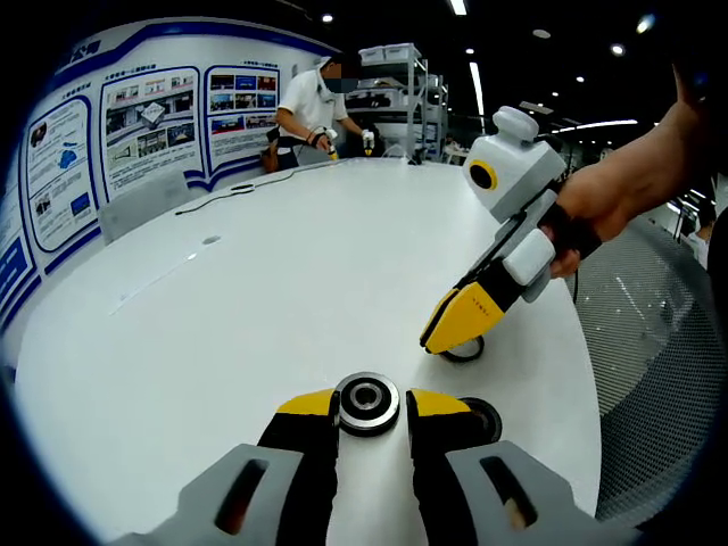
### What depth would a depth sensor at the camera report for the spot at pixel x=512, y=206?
16.2 centimetres from the camera.

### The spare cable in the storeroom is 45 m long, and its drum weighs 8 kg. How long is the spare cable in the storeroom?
The spare cable is 45 m long.

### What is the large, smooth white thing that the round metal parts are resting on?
It is a white tabletop.

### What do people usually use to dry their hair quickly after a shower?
A hair dryer

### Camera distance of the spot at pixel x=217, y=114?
Depth: 149.6 centimetres.

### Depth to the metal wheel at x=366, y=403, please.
The camera is 13.3 centimetres from the metal wheel at x=366, y=403.

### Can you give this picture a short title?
Grippers at a white table

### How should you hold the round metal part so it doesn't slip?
Grip it firmly by its outer rim

